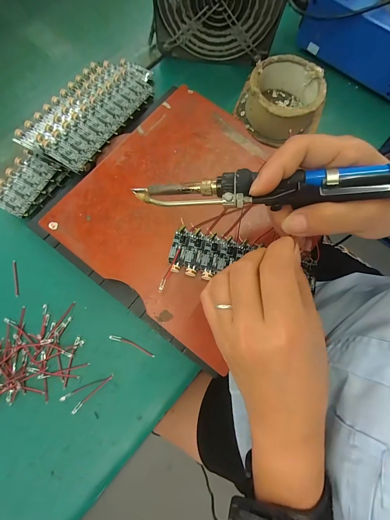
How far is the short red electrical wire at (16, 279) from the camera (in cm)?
27.6
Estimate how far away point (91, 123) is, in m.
0.287
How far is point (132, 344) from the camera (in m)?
0.260
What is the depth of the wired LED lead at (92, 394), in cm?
25.1
